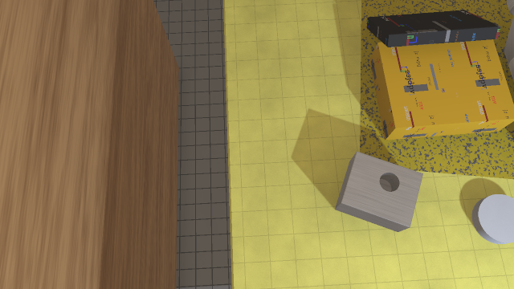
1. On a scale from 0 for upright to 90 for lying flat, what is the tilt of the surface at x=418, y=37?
Around 41 deg.
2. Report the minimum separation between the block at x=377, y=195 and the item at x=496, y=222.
Around 2.5 inches.
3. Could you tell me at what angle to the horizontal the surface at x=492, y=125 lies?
Around 90 deg.
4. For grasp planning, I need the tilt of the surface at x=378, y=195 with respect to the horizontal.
Around 0 deg.
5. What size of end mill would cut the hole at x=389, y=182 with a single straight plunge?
Around 0.7 inches.
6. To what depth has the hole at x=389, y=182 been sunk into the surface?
Around 1.0 inches.
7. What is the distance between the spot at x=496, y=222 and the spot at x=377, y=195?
Around 4.8 inches.
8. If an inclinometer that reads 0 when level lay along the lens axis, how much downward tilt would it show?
Around 71 deg.
